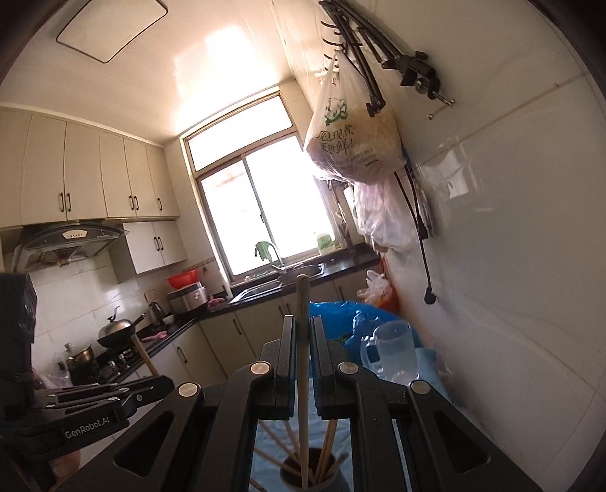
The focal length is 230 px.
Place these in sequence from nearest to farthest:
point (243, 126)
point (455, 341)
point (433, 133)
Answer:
point (433, 133), point (455, 341), point (243, 126)

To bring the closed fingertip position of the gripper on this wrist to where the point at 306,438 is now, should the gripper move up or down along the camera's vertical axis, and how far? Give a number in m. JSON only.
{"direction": "down", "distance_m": 0.069}

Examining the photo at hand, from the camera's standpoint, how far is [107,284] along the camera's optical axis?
1.405 meters

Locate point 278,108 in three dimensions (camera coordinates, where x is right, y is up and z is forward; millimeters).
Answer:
(-199, 1537, 1956)

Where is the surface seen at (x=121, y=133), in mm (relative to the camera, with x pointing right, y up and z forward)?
(-1590, 1157, 1382)

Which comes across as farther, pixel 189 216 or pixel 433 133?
pixel 189 216

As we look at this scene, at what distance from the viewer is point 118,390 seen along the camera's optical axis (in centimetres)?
10.1

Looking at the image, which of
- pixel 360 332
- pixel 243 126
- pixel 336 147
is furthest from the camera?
pixel 243 126

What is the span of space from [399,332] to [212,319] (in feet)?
5.019

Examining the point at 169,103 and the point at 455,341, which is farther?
the point at 169,103

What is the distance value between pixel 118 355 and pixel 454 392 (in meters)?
1.677

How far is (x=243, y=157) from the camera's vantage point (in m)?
2.058

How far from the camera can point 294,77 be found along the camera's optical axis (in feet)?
5.896

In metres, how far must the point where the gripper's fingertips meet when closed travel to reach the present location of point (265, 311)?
1.509

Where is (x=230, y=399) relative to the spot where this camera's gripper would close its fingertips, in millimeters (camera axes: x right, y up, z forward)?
(-22, -6, -69)

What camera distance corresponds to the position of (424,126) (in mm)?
334

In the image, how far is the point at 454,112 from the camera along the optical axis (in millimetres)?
230

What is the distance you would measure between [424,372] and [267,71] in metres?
2.376

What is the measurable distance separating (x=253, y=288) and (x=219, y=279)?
1.392ft

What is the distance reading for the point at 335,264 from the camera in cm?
172.1

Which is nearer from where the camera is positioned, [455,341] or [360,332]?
[455,341]

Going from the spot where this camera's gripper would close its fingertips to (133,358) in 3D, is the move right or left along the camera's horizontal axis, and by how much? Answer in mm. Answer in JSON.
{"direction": "left", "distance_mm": 976}

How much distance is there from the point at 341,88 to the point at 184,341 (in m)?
1.677

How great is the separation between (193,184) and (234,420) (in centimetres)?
246.4

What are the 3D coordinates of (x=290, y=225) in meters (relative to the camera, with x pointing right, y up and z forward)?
(-0.072, 0.336, 2.128)

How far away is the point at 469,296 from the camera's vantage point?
394mm

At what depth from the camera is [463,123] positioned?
0.735 feet
